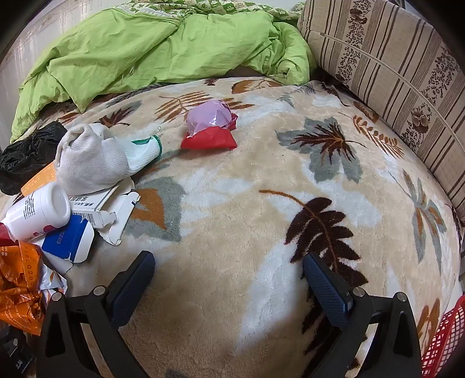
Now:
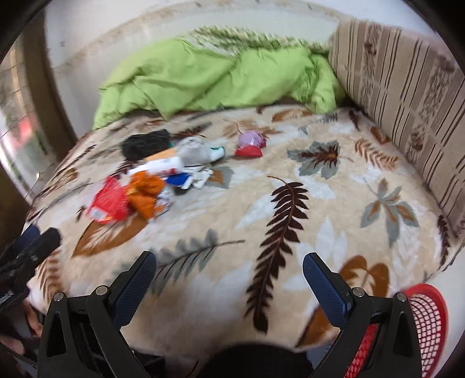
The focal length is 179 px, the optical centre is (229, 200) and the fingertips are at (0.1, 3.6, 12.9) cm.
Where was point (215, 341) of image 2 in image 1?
out of view
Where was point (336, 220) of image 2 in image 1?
[397, 263]
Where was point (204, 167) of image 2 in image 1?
[118, 190]
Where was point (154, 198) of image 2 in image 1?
[32, 295]
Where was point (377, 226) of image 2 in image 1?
[429, 249]
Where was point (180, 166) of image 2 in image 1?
[55, 207]
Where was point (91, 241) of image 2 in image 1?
out of view
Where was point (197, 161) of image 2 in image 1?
[99, 182]
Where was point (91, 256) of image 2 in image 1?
out of view
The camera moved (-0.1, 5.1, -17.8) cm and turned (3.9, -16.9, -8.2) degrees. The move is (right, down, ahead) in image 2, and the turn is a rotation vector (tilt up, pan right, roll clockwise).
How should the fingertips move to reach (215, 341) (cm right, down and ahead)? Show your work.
Match in image 1: out of view, so can't triangulate
Depth ≈ 14.9 cm
Right of the camera ≈ -1.5 cm
Down from the camera ≈ 15.4 cm
From the fingertips = (right, down, depth) − fingertips = (-1.5, 15.4, 14.9) − (0.1, 3.6, 12.9) = (-1.6, 11.8, 2.0) cm
Between the fingers? no
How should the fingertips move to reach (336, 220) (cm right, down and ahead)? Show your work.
Match in image 1: (397, 263)
Lens distortion: too large to triangulate
Depth ≈ 22.2 cm
Right of the camera ≈ 15.3 cm
Down from the camera ≈ 2.9 cm
From the fingertips = (right, down, depth) − fingertips = (15.3, 2.9, 22.2) − (0.1, 3.6, 12.9) = (15.2, -0.7, 9.3) cm
Between the fingers? no
